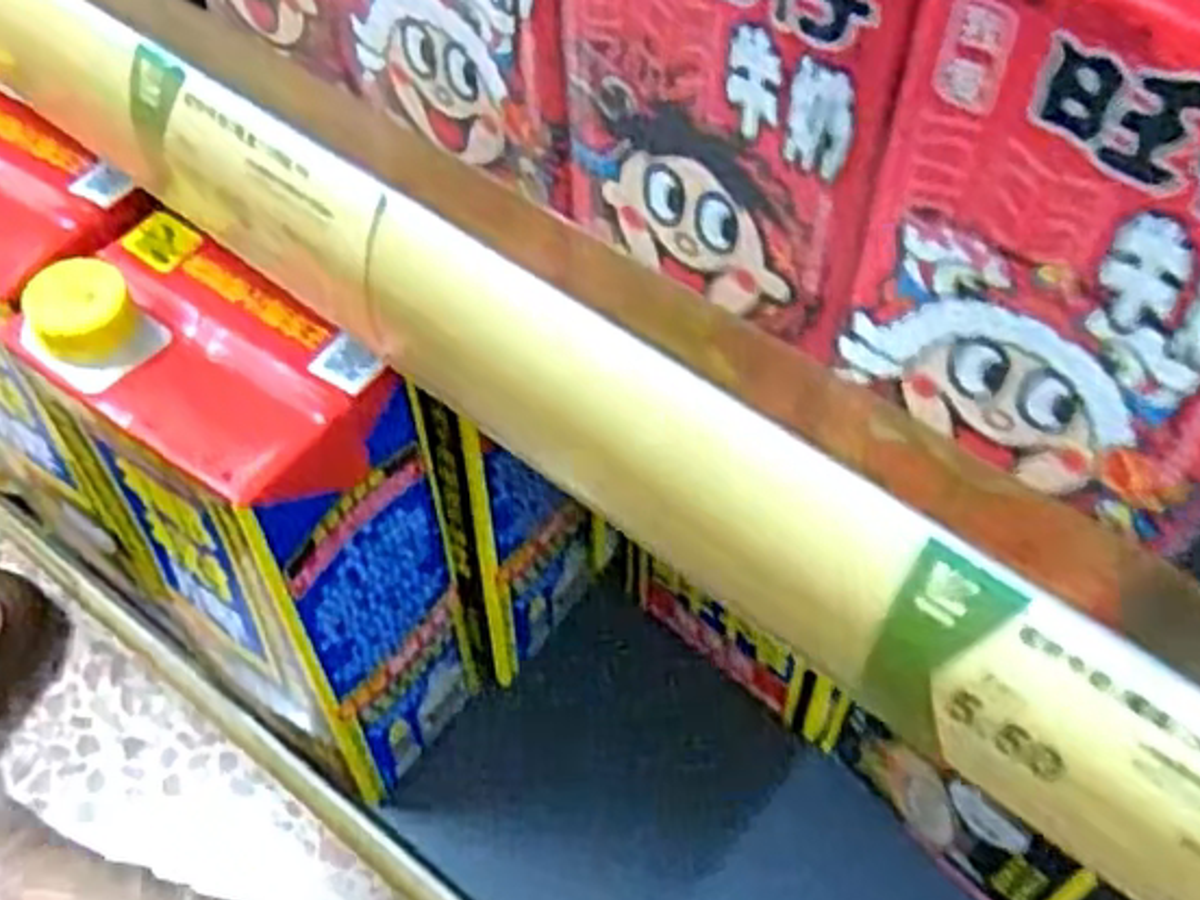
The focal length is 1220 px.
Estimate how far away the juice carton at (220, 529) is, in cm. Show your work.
Endpoints: (44, 267), (471, 698)
Real size: about 18.3 cm
Apparent size = sqrt((471 - 44)^2 + (698 - 267)^2) = 607 px
Distance from the camera = focal length * real size / apparent size = 1220 * 18.3 / 607 = 36.8 cm
